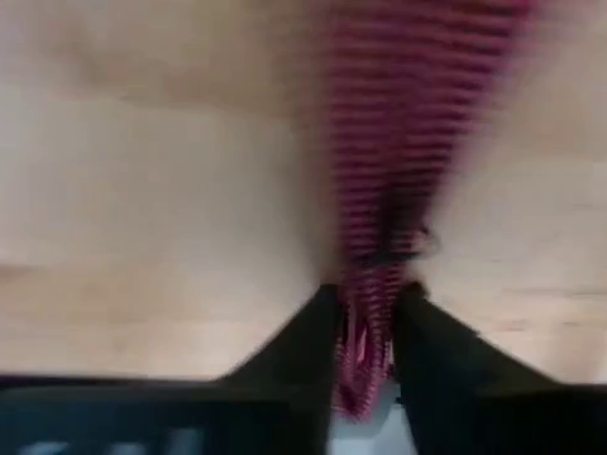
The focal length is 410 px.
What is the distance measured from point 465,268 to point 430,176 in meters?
0.027

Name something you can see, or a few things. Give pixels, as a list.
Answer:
- maroon striped USB-C cable [412, 139]

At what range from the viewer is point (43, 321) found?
11.1cm

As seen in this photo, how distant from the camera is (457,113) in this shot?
71 mm

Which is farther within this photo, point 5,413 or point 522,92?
point 522,92

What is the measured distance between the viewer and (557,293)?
0.108 metres

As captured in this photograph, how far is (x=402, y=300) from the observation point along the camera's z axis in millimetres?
93

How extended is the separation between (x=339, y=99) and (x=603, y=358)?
0.127 m

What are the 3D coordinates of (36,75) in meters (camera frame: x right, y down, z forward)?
(-0.041, -0.023, 0.064)

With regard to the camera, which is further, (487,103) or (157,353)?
(157,353)

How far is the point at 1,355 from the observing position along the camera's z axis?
0.402ft

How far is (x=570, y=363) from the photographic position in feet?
0.422

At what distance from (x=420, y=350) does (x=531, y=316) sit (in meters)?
0.055

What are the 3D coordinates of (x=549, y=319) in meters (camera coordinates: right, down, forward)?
(0.072, 0.027, 0.115)

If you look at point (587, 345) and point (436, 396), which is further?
point (587, 345)

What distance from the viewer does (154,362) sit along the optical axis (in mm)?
123

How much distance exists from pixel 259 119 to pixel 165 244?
0.039 metres

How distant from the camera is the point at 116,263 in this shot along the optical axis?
0.316 ft
